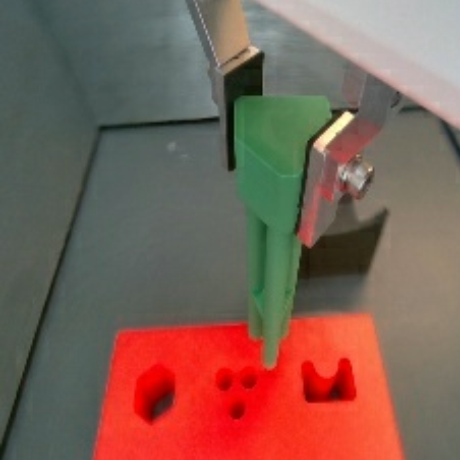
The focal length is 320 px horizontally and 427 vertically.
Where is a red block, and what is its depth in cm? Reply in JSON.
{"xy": [192, 418], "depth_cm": 24.8}
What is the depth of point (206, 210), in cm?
41.7
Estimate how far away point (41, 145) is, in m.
0.397
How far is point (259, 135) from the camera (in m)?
0.129
